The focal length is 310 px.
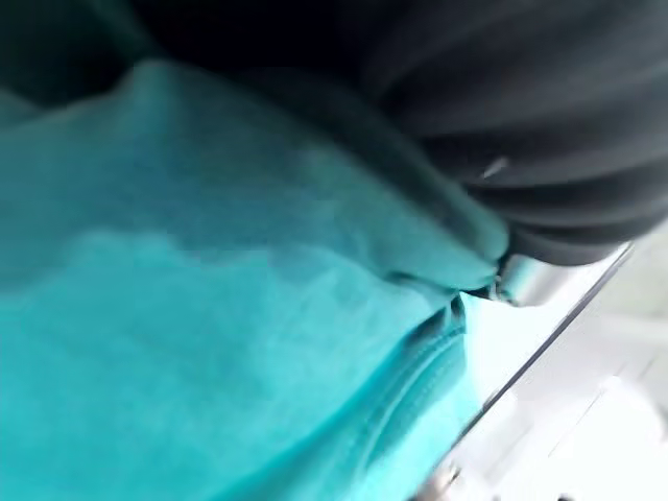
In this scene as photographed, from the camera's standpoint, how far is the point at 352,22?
2.45 inches

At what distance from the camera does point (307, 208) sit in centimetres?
7.6

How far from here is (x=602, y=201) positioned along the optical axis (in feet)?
0.24

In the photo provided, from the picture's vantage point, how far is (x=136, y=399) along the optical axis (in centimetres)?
6.7

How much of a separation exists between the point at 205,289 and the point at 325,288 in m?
0.03

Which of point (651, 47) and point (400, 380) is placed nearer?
point (651, 47)

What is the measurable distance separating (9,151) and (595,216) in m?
0.13

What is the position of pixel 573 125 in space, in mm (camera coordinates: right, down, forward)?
(45, -26, 61)

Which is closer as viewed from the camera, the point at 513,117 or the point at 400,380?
the point at 513,117

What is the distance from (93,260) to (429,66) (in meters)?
0.08

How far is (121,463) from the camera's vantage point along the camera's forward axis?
2.57 inches

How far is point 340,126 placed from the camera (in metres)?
0.08

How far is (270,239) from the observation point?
72 mm

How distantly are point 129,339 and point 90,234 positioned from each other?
23 mm

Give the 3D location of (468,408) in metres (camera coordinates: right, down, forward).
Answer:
(0.065, 0.077, 0.164)

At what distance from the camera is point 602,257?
9.4cm

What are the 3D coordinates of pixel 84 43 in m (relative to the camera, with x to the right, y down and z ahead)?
(-0.054, -0.046, 0.066)

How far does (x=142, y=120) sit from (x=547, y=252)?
114 mm

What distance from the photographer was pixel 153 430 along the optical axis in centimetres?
6.8

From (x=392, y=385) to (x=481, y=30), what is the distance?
0.296ft
